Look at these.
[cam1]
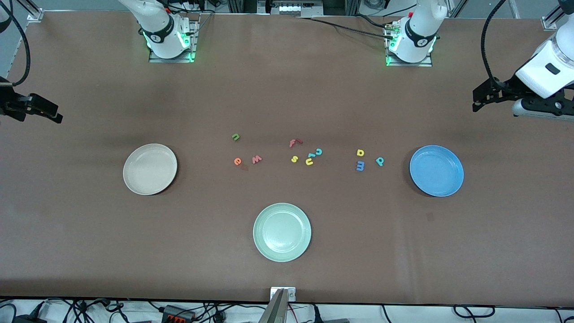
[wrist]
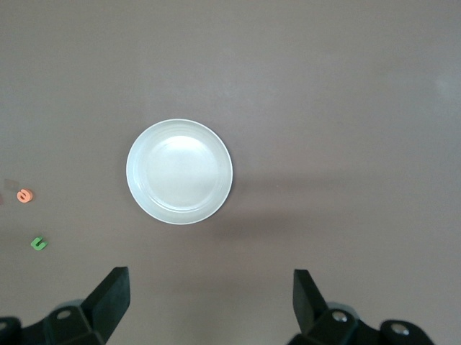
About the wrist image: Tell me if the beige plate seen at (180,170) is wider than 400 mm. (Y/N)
N
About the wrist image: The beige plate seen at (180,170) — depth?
Approximately 536 mm
